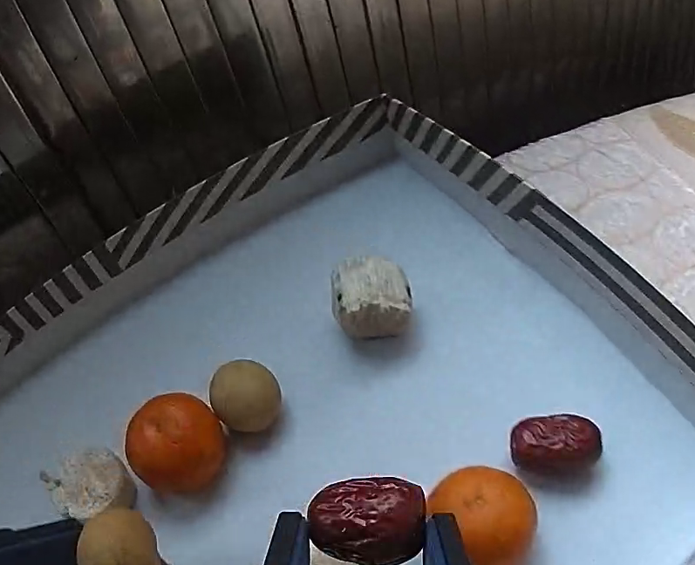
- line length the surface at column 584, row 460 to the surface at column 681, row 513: 4.0 centimetres
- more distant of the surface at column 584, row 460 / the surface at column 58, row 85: The surface at column 58, row 85
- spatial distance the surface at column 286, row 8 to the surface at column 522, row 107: 21.7 centimetres
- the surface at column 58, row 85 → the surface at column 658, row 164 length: 31.0 centimetres
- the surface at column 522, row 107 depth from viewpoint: 40.8 centimetres
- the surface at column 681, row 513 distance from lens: 13.3 centimetres
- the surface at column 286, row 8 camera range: 27.9 centimetres
